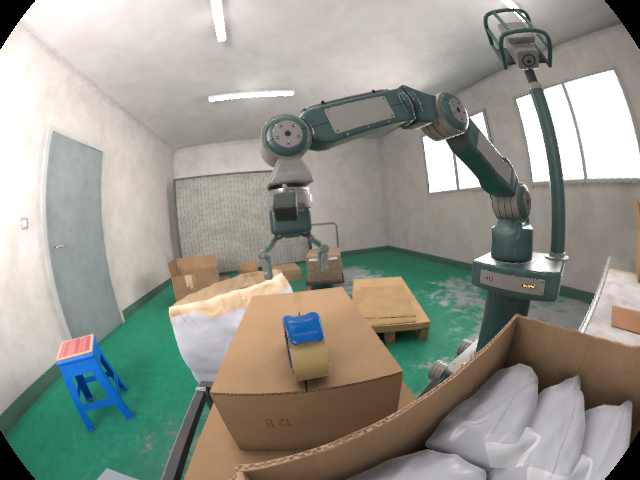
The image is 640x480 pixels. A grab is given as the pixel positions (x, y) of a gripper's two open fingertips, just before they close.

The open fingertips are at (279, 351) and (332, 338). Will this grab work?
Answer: Yes

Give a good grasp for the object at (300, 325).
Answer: [[280, 344], [330, 336]]

